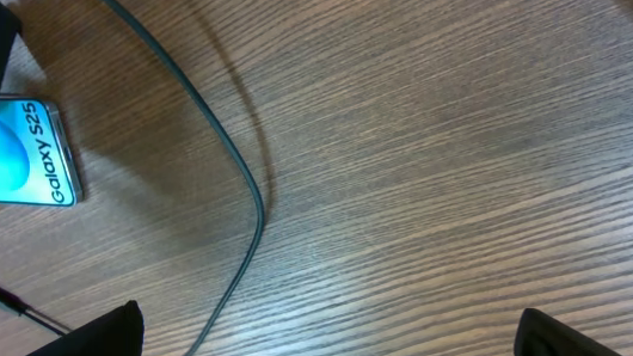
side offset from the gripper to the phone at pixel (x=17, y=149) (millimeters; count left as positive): 191
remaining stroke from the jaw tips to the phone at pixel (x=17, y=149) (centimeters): 14.8
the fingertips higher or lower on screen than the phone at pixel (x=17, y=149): lower
